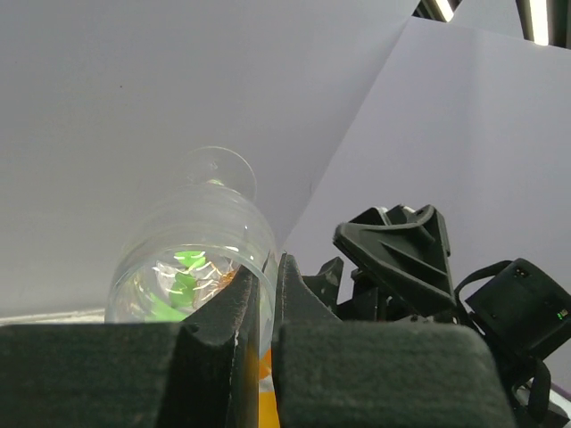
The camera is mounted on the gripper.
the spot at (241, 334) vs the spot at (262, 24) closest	the spot at (241, 334)
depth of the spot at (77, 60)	50.7 cm
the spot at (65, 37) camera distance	48.4 cm
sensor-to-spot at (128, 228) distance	73.0 cm
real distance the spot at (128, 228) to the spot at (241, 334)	73.8 cm
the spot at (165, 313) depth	14.2 cm
